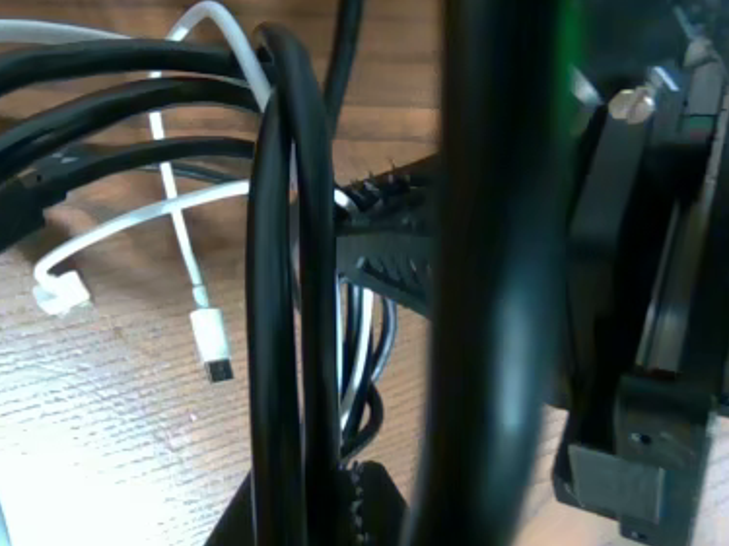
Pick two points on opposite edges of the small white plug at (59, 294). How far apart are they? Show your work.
True size ≈ 1.5 cm
Opposite edges: (39, 305), (83, 283)
Apparent size = sqrt((83 - 39)^2 + (305 - 283)^2) = 49 px
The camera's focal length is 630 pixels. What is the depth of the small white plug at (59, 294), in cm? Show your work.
Depth = focal length * true size / apparent size = 630 * 1.5 / 49 = 19.3 cm
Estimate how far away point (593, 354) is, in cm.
11.1
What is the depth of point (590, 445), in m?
0.113
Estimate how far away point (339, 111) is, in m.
0.251
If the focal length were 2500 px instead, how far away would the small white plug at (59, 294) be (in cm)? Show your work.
Depth = focal length * true size / apparent size = 2500 * 1.5 / 49 = 76.5 cm
